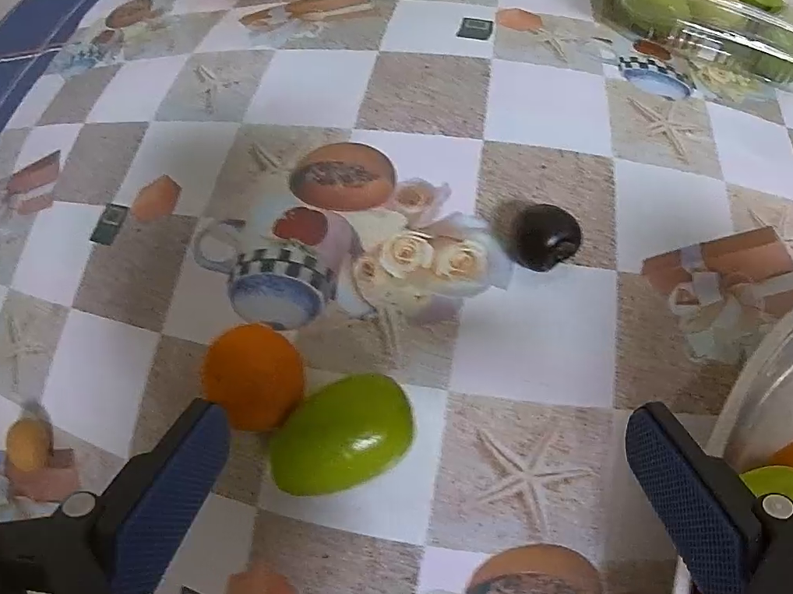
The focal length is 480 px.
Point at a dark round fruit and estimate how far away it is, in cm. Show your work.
Location: (547, 232)
Opposite edges: (513, 237), (581, 237)
Size in pixels = 581 − 513 = 68 px
Real size ≈ 2.8 cm
Distance = focal length × real size ÷ size in pixels = 480 × 2.8 ÷ 68 = 19.8 cm
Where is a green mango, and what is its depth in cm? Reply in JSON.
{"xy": [352, 429], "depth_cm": 14.6}
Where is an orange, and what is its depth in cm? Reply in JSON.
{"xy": [252, 369], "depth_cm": 15.5}
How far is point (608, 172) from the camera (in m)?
0.221
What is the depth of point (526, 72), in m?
0.252
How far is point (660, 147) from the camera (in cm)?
22.7
